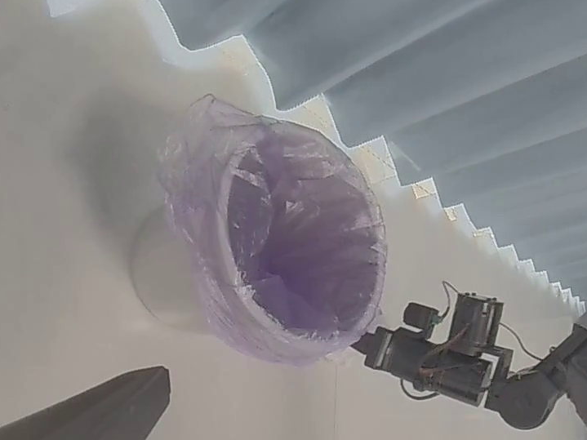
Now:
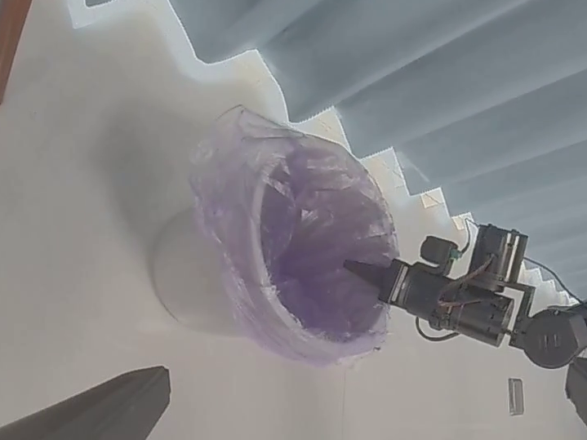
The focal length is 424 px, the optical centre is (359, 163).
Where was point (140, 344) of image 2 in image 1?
[124, 346]
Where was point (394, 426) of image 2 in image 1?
[388, 422]
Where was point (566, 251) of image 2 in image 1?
[560, 241]
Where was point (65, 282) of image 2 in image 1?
[43, 282]
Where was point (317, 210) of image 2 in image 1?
[302, 201]
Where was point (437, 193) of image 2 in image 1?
[429, 183]
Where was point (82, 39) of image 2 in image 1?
[60, 27]
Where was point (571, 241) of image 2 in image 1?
[566, 231]
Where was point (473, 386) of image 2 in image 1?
hidden
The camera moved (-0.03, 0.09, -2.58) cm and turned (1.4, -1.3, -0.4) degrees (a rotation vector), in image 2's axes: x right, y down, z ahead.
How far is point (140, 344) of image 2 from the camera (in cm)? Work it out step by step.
Match in image 1: (124, 346)
Lens distortion: too large to triangulate
Estimated depth ≈ 47.6 cm
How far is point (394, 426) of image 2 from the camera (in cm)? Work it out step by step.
Match in image 1: (388, 422)
Lens distortion: too large to triangulate
Estimated depth ≈ 76.1 cm
